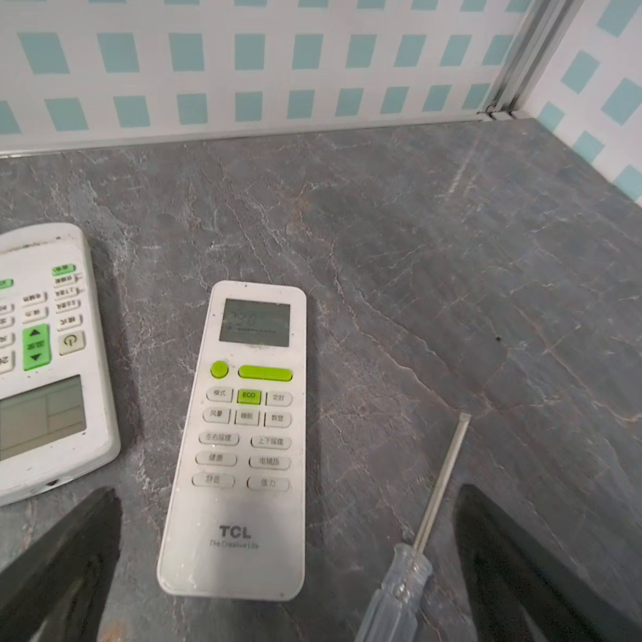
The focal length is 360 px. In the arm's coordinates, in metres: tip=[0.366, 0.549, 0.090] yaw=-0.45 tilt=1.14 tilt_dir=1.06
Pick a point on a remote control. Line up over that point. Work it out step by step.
Remote control: pixel (232, 551)
Going straight down, the gripper lands at: (264, 546)
Gap right in the picture ≈ -0.013 m
Gap up in the picture ≈ -0.002 m
Picture right, in the arm's axes = (cos(yaw), sin(yaw)) = (cos(-0.45), sin(-0.45)) = (0.900, -0.435)
Picture up, in the arm's axes = (-sin(yaw), cos(yaw)) = (0.435, 0.900)
Move = gap right * picture right + gap up * picture up = -0.013 * (0.900, -0.435) + (-0.002) * (0.435, 0.900) = (-0.013, 0.004) m
Goal = tip + move = (0.366, 0.549) + (-0.013, 0.004) = (0.353, 0.553) m
Distance to move = sqrt((-0.013)^2 + 0.004^2) = 0.014 m
Lined up to begin with (within 0.02 m)? 0.014 < 0.02, so yes
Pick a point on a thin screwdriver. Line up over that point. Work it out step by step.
Thin screwdriver: pixel (389, 620)
Going straight down, the gripper lands at: (264, 546)
Gap right in the picture ≈ 0.050 m
Gap up in the picture ≈ -0.023 m
Picture right, in the arm's axes = (cos(yaw), sin(yaw)) = (cos(-0.45), sin(-0.45)) = (0.900, -0.435)
Picture up, in the arm's axes = (-sin(yaw), cos(yaw)) = (0.435, 0.900)
Move = gap right * picture right + gap up * picture up = 0.050 * (0.900, -0.435) + (-0.023) * (0.435, 0.900) = (0.035, -0.042) m
Goal = tip + move = (0.366, 0.549) + (0.035, -0.042) = (0.401, 0.507) m
Distance to move = sqrt(0.035^2 + (-0.042)^2) = 0.055 m
Lined up to begin with (within 0.02 m)? 0.055 >= 0.02, so no
